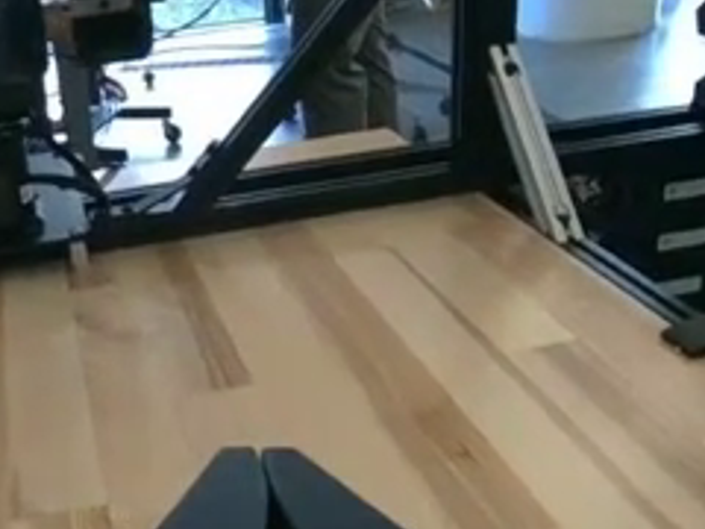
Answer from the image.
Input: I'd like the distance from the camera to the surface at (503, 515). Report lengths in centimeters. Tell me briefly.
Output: It's roughly 41.1 centimeters from the lens.
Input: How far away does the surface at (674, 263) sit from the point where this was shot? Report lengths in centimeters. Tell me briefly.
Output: Maybe 83.4 centimeters.
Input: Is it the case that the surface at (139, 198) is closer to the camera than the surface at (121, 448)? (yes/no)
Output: no
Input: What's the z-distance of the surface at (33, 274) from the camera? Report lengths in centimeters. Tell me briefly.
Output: Depth: 65.3 centimeters.
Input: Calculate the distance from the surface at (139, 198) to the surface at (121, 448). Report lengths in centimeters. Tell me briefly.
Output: Best guess: 29.8 centimeters.
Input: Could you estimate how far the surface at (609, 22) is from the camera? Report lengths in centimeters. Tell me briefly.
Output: Close to 406.0 centimeters.
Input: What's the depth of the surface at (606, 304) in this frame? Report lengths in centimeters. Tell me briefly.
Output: Roughly 58.8 centimeters from the viewpoint.
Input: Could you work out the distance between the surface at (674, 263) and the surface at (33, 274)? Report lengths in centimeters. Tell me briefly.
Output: About 51.5 centimeters.
